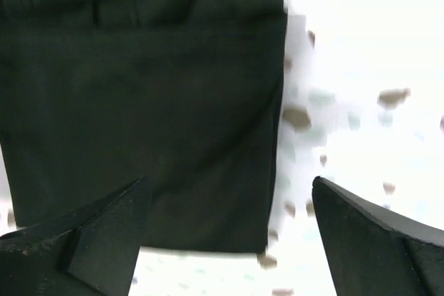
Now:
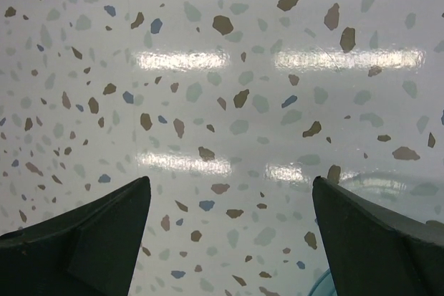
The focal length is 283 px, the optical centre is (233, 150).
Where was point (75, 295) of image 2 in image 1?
on the gripper
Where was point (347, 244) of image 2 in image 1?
on the gripper
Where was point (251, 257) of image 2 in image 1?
out of view
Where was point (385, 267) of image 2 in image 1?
on the gripper
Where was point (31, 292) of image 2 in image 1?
on the gripper
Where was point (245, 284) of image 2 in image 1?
out of view
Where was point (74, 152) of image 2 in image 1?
hidden
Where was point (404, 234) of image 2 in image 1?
on the gripper
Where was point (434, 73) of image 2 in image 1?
out of view
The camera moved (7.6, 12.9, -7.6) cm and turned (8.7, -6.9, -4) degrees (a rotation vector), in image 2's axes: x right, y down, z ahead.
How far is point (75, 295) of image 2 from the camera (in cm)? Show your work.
Same point in image 1: it moves with the camera, so can't triangulate
Depth by eye ≈ 8.0 cm
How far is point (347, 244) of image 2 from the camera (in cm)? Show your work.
Same point in image 1: it moves with the camera, so can't triangulate
Depth by eye ≈ 10.5 cm
